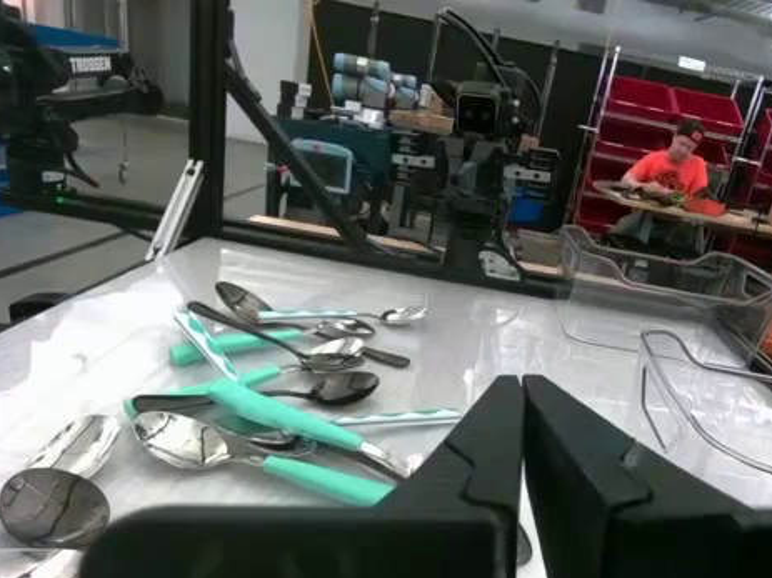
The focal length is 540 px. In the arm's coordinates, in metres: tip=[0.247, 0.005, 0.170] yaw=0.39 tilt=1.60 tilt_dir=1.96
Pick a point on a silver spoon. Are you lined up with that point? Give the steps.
Silver spoon: pixel (180, 440)
Where the gripper would land if it went straight down: below the image
Offset right in the image ≈ -0.157 m
Offset up in the image ≈ 0.180 m
Image right, in the arm's axes = (cos(yaw), sin(yaw)) = (cos(0.39), sin(0.39)) = (0.925, 0.380)
Image up, in the arm's axes = (-sin(yaw), cos(yaw)) = (-0.380, 0.925)
Move = offset right · image right + offset up · image up = -0.157 · (0.925, 0.380) + 0.180 · (-0.380, 0.925) = (-0.214, 0.107) m
Goal = tip + move = (0.247, 0.005) + (-0.214, 0.107) = (0.033, 0.112) m
Length of the move = √((-0.214)² + 0.107²) = 0.239 m
Lined up (within 0.02 m)? 0.239 ≥ 0.02, so no
